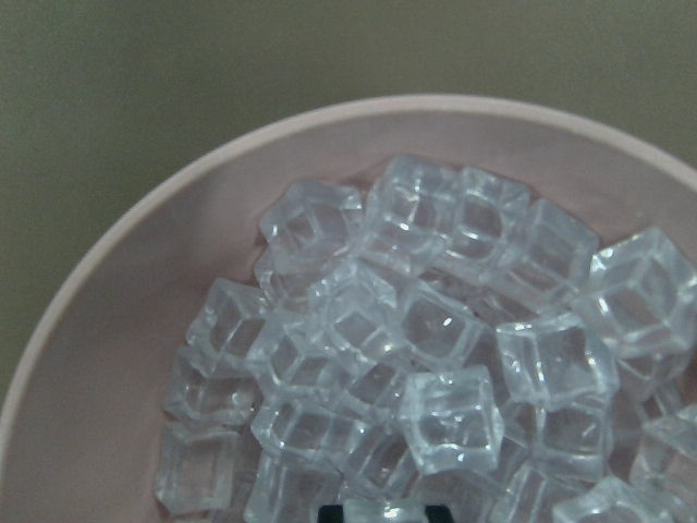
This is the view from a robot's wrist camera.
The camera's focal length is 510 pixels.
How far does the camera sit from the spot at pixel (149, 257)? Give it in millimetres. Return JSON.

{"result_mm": 156}

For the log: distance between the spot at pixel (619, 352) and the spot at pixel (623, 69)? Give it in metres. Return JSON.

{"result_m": 0.119}

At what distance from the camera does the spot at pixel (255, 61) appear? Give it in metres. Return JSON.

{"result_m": 0.207}

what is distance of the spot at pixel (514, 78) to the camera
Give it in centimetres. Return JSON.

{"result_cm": 20.1}

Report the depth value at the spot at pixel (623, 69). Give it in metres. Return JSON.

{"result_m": 0.199}

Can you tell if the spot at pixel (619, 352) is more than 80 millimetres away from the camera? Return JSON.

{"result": true}

